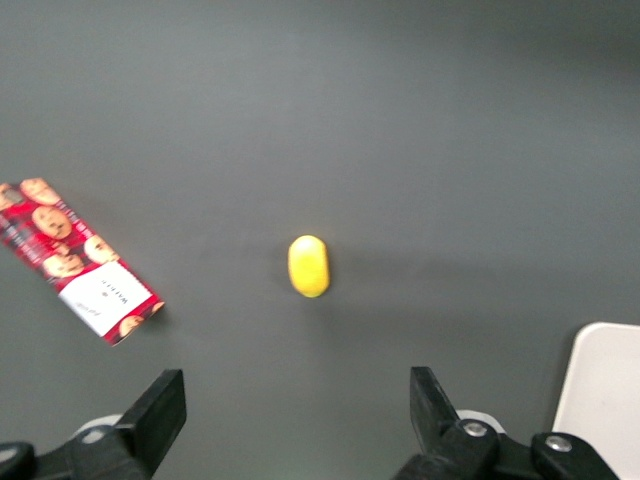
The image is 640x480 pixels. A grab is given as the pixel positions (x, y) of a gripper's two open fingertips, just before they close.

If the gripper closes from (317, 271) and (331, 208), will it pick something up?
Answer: No

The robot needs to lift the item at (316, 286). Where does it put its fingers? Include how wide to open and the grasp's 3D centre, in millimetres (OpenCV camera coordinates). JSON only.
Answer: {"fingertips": [[284, 268], [334, 264]], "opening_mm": 69, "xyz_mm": [-18, 29, 535]}

